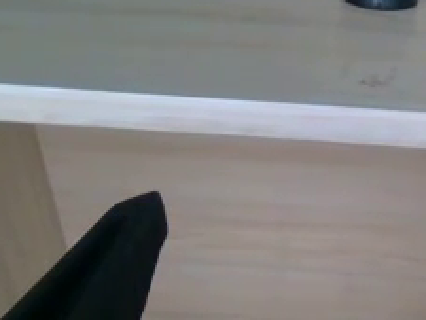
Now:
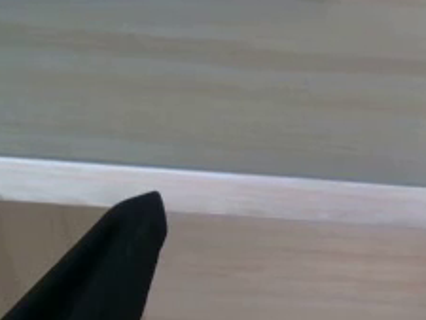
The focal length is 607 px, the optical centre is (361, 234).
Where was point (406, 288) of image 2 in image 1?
[319, 254]
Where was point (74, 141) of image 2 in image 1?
out of view
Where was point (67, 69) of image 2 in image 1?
out of view
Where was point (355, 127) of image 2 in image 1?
[76, 46]
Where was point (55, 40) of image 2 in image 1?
out of view
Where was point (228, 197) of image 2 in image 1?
out of view
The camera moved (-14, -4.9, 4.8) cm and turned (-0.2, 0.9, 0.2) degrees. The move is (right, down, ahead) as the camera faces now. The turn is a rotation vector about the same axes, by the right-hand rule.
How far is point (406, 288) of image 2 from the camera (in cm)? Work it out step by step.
Same point in image 1: (319, 254)
Lens distortion: small
Without the rotation = (319, 254) rotated by (0.2, -0.9, -0.2) degrees = (309, 252)
Shift in x = 309 - 406 = -97 px
Pixels from centre = 309 - 361 = -52 px
Depth = (focal length · move right - pixels from centre · move ahead) / shift = (607 · (-14) - (-52) · 4.8) / (-97) = (-8498 - (-249.6)) / (-97) = -8248.4 / (-97) = 85.0 cm
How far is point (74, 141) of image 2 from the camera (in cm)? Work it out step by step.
Same point in image 1: out of view, so can't triangulate
Depth ≈ 21.7 cm
